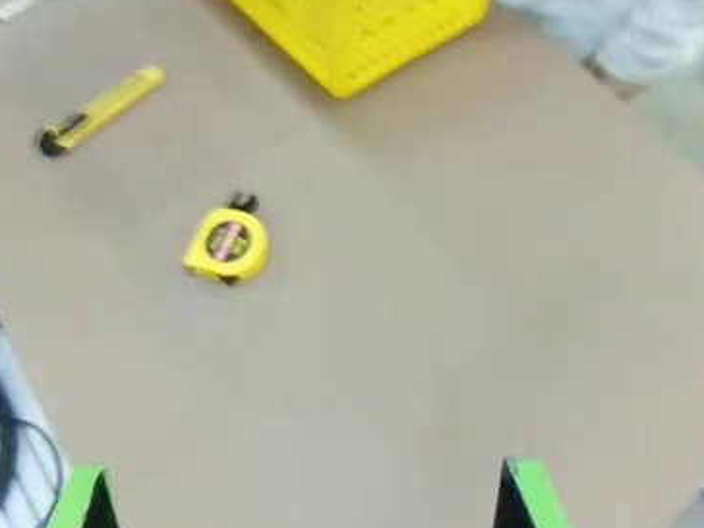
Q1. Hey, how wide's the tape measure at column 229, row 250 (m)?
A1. roughly 0.068m

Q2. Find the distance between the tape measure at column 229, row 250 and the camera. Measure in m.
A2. That's 0.597m.

